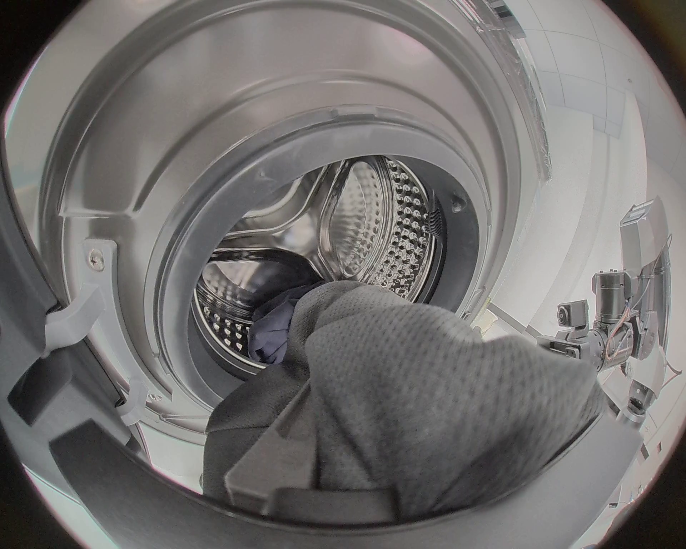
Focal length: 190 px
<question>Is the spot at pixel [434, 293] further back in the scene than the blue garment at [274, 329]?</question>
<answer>no</answer>
